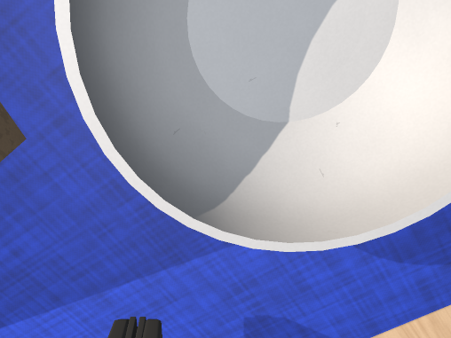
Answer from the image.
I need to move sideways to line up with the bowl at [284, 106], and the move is 1.8 inches right.
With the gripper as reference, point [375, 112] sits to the right.
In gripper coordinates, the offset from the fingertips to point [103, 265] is 0.7 inches left, 0.2 inches up and 1.2 inches forward.
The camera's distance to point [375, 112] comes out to 4.6 inches.
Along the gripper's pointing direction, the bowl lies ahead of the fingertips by 0.9 inches.
